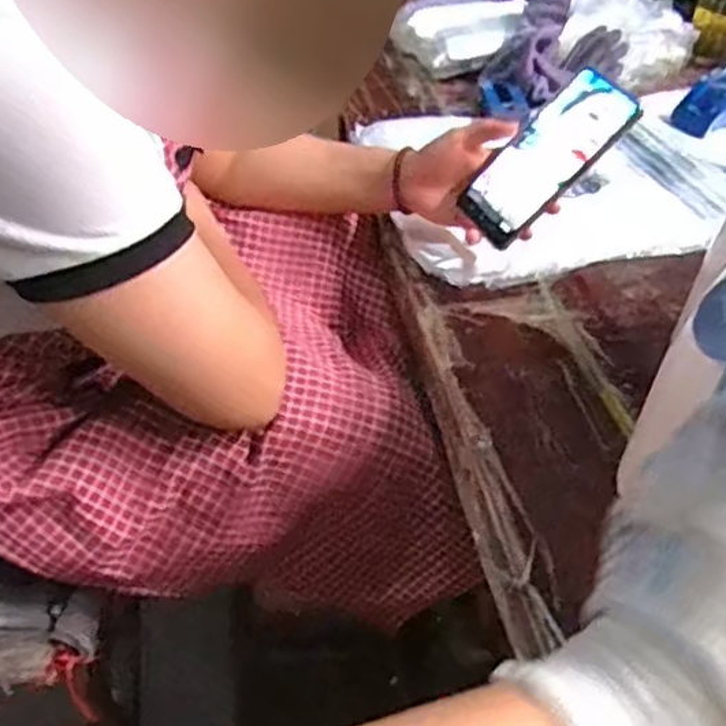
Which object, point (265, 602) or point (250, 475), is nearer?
point (250, 475)

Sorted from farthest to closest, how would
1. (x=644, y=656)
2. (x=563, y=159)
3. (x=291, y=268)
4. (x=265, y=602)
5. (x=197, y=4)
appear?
(x=265, y=602) > (x=291, y=268) > (x=563, y=159) > (x=197, y=4) > (x=644, y=656)

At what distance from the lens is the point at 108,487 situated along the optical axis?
623 mm

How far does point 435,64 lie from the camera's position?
1079mm

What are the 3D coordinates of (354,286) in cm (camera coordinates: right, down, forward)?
(-0.9, -7.9, 83.3)

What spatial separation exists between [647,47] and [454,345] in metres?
0.634

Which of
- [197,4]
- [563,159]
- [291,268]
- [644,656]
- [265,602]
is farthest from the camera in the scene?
[265,602]

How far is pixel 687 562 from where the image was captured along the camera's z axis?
29.6 centimetres

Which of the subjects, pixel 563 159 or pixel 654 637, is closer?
pixel 654 637

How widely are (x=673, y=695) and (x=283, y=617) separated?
767 millimetres

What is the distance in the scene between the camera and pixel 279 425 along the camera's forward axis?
64.6 cm

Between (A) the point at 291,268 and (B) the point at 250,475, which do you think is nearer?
(B) the point at 250,475

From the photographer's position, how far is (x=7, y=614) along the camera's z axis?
0.701m

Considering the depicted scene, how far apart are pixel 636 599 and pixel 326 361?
0.426m

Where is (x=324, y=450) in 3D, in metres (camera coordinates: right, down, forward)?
(-0.032, 0.073, 0.664)

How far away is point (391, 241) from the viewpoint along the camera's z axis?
2.646 ft

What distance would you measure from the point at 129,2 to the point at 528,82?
591mm

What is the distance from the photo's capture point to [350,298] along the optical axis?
824 millimetres

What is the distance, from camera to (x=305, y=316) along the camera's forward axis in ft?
2.587

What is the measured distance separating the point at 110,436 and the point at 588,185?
22.15 inches

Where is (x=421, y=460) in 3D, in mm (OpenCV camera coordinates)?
(52, 86, 712)

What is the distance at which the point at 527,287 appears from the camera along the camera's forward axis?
0.752 m

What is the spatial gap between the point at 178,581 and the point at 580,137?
51.0 cm
